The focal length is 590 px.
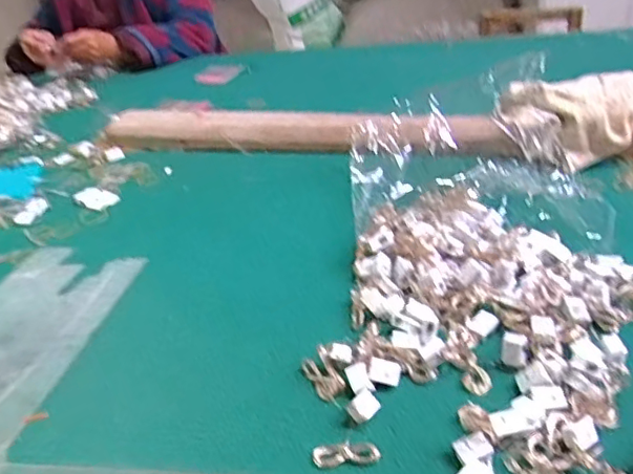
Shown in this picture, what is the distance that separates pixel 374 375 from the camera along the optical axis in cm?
55.4

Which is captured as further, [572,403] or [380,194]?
[380,194]

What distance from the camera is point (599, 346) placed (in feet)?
1.790

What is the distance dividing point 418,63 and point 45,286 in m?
1.038

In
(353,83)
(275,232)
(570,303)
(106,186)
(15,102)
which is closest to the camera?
(570,303)

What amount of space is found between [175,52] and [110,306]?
95.5 cm

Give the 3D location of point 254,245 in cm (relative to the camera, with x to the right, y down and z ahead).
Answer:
(-7.9, 1.2, 76.6)

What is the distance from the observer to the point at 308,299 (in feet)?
2.204

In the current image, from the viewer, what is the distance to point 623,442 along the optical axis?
0.478 metres

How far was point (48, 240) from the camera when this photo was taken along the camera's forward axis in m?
0.852

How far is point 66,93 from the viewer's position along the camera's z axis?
133.7 cm

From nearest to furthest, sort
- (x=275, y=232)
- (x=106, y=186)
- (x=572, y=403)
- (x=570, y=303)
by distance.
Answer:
1. (x=572, y=403)
2. (x=570, y=303)
3. (x=275, y=232)
4. (x=106, y=186)

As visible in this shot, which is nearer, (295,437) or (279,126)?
(295,437)

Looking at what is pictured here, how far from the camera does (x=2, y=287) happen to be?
0.768 m

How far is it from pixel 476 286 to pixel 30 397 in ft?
1.536

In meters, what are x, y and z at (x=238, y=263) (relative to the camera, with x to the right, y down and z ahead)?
(-0.097, 0.033, 0.742)

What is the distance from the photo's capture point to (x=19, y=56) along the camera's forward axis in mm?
1518

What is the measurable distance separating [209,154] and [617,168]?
0.648 meters

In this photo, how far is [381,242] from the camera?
0.695 m

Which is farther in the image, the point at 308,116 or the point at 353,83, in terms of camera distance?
the point at 353,83

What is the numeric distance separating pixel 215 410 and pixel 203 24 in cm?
129.6

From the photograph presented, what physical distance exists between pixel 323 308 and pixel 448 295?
13.7cm

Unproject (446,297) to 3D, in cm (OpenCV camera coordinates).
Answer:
(14.0, 6.5, 63.2)
